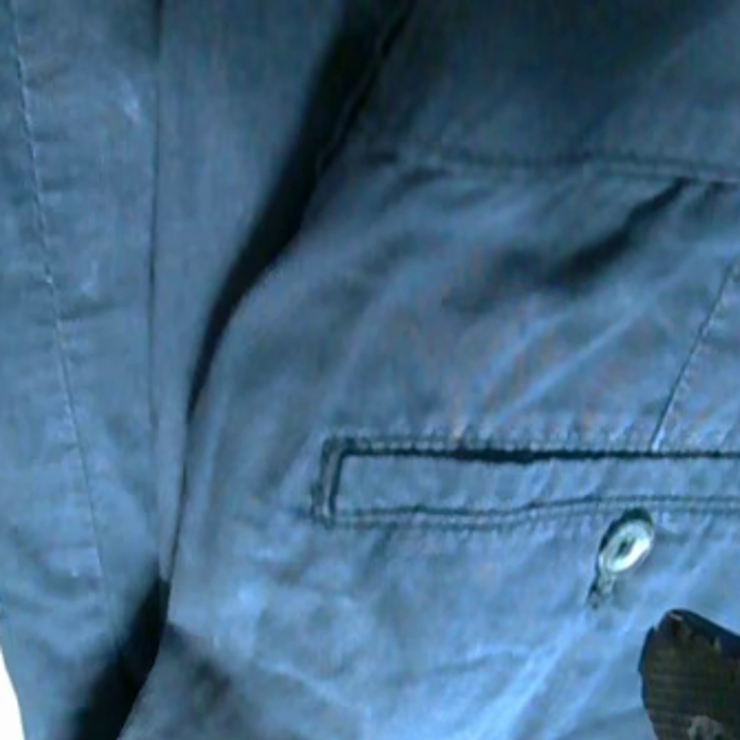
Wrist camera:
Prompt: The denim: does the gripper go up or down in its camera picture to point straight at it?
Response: Up.

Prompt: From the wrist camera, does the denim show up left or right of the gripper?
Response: Right.

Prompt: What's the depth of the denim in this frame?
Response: Roughly 14.8 cm.

